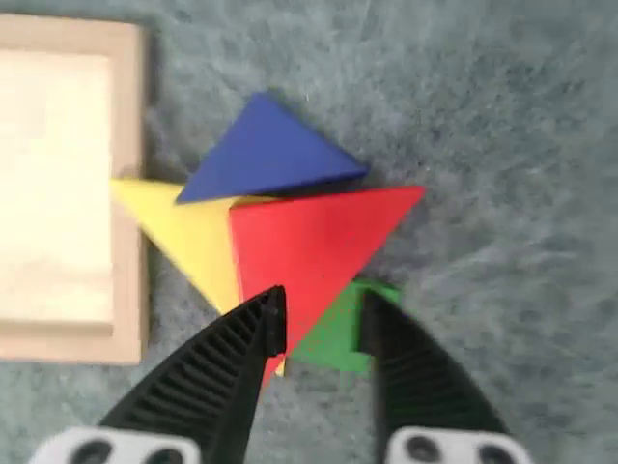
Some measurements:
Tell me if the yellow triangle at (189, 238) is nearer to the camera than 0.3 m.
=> Yes.
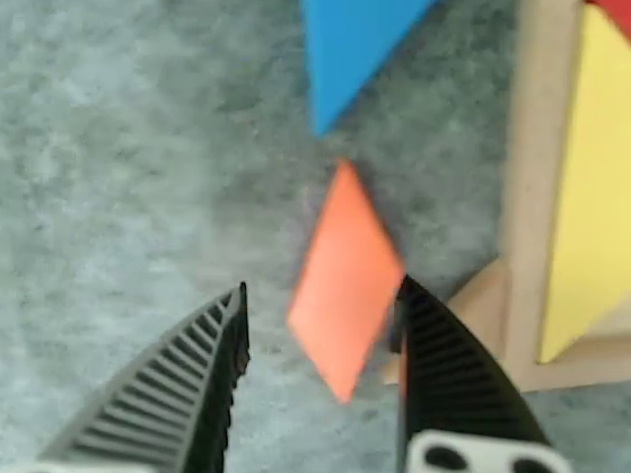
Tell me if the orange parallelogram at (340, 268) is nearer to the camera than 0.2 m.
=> Yes.
